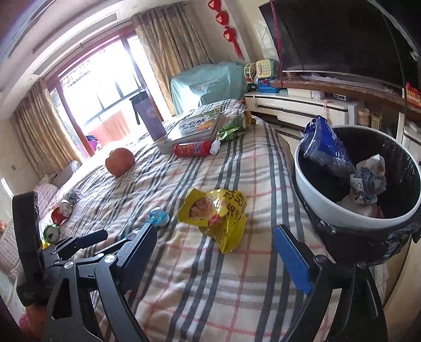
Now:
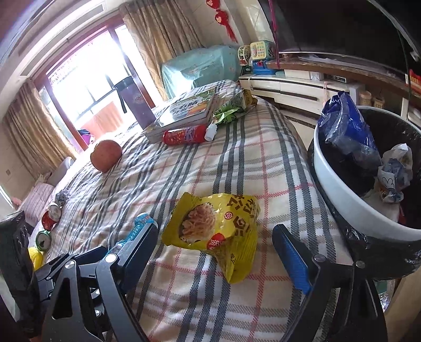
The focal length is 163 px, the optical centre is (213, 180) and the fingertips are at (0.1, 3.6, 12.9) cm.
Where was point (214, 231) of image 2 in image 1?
[213, 213]
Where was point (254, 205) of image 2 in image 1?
[242, 198]
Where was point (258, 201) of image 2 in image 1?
[248, 199]
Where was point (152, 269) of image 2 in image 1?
[162, 249]
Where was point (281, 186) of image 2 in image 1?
[266, 188]
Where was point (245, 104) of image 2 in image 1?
[245, 124]
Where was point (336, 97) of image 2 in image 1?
[314, 120]
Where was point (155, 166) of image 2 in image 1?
[167, 173]
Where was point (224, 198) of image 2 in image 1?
[221, 192]
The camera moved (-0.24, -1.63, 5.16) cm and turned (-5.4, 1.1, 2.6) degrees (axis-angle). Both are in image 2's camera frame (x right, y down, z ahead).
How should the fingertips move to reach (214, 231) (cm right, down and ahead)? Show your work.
Same point in image 1: (213, 213)
Lens distortion: small
Without the rotation = (213, 213) rotated by (5.4, -1.1, -2.6) degrees = (211, 197)
Parallax in y = 197 - 231 = -34 px
Pixels from centre = 197 - 180 = 17 px
Depth = (focal length × move down - pixels from centre × move ahead) / parallax = (163 × (-1.63) - 17 × 5.16) / (-34) = (-265.69 - 87.72) / (-34) = -353.41 / (-34) = 10.4 cm
Right of the camera ≈ 0.0 cm
Down from the camera ≈ 3.4 cm
Offset = (right, down, depth) - fingertips = (0.0, 3.4, 10.4) - (0.1, 3.6, 12.9) = (-0.1, -0.2, -2.5) cm
Would the fingertips close on that exact spot? yes
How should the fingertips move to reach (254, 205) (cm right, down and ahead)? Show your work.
Same point in image 1: (242, 198)
Lens distortion: small
Without the rotation = (242, 198) rotated by (5.4, -1.1, -2.6) degrees = (239, 181)
Parallax in y = 181 - 205 = -24 px
Pixels from centre = 181 - 180 = 1 px
Depth = (focal length × move down - pixels from centre × move ahead) / parallax = (163 × (-1.63) - 1 × 5.16) / (-24) = (-265.69 - 5.16) / (-24) = -270.85 / (-24) = 11.3 cm
Right of the camera = (x - centre x) × depth / focal length = (254 - 213) × 11.3 / 163 = 2.8 cm
Down from the camera = (y - centre y) × depth / focal length = (205 - 180) × 11.3 / 163 = 1.7 cm
Offset = (right, down, depth) - fingertips = (2.8, 1.7, 11.3) - (0.1, 3.6, 12.9) = (2.7, -1.9, -1.6) cm
Would the fingertips close on that exact spot? no
